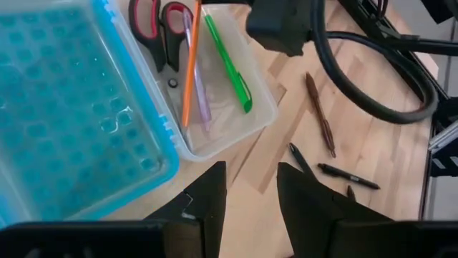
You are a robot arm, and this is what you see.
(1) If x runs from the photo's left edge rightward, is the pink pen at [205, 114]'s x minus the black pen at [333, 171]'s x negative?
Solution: yes
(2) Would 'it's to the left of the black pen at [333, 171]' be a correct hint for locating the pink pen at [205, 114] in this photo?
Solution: yes
